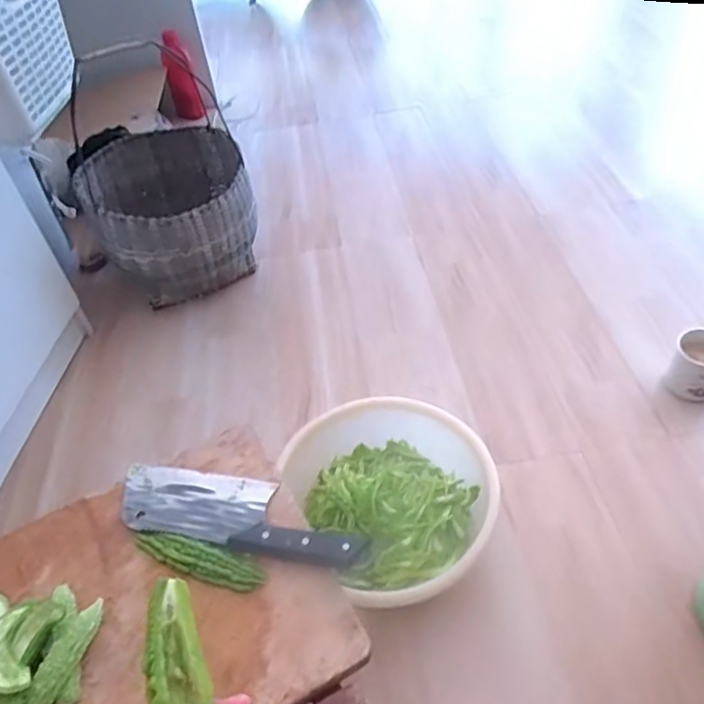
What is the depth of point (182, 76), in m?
1.66
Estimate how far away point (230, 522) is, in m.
0.62
